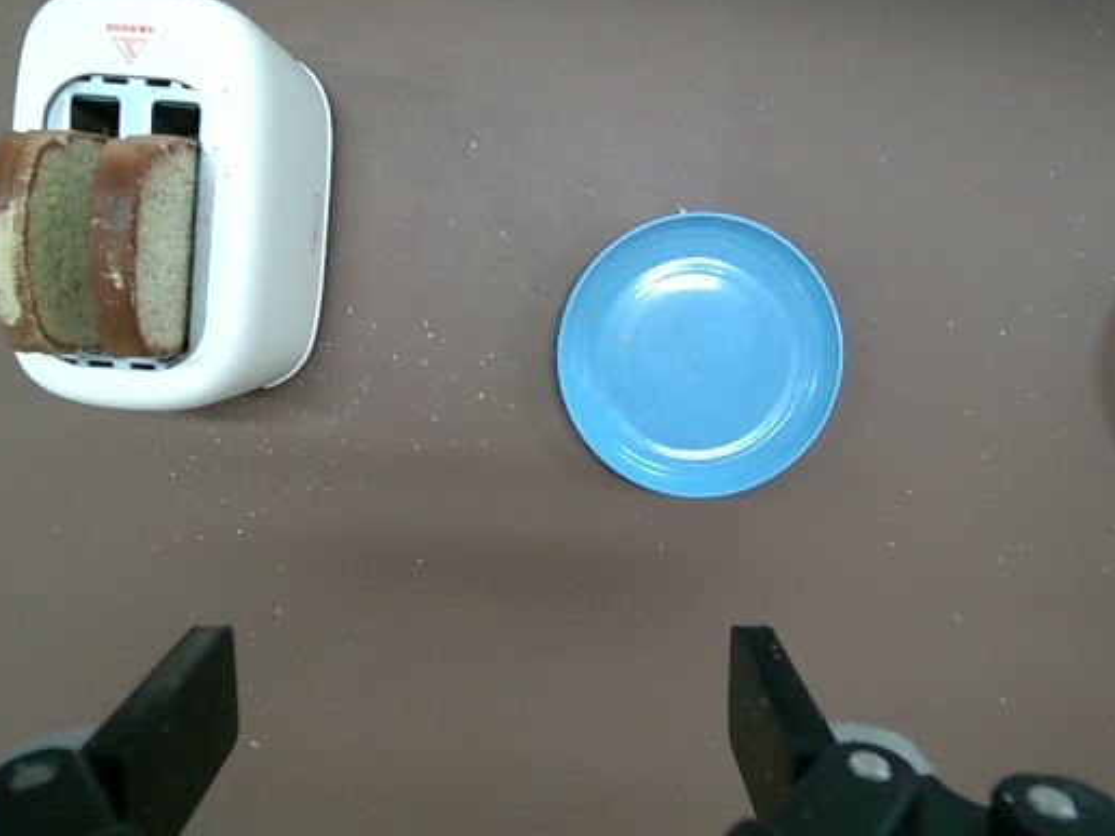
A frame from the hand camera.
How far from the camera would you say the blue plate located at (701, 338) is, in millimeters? 595
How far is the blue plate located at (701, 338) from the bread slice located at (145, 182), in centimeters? 37.6
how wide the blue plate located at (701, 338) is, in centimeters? 19.8
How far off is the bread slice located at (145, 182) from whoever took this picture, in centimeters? 36.2
